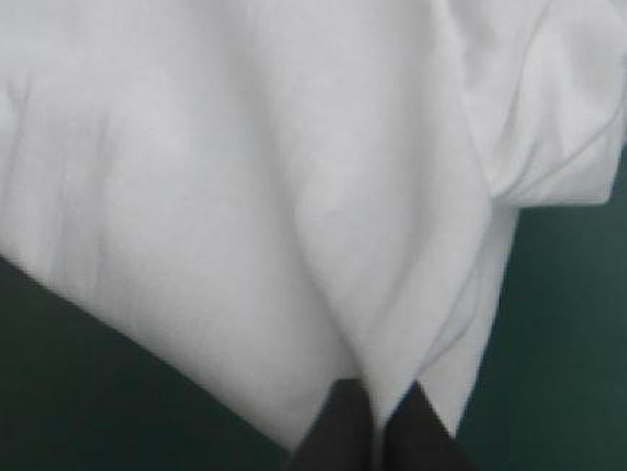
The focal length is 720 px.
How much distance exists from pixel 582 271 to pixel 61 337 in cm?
18.1

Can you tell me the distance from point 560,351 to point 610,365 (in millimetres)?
16

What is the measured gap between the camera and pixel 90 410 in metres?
0.262

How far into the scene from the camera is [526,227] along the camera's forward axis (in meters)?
0.226

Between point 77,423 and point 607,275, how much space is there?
0.621 feet

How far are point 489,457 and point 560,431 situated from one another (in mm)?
25

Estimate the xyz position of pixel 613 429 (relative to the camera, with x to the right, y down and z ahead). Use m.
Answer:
(0.096, 0.062, 0.223)

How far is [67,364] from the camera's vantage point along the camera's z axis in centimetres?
26.3

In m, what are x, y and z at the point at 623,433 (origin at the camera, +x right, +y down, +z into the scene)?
(0.099, 0.063, 0.223)

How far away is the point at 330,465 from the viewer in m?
0.089

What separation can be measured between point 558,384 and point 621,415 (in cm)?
2.2

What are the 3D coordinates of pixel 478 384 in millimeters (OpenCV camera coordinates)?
(54, 49, 232)

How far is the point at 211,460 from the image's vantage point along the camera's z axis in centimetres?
25.3

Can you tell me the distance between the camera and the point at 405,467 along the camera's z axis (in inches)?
3.53

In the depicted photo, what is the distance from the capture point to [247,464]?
250mm

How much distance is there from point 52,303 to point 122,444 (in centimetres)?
5.6

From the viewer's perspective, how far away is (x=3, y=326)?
26.7 centimetres

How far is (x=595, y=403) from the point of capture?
0.224 metres
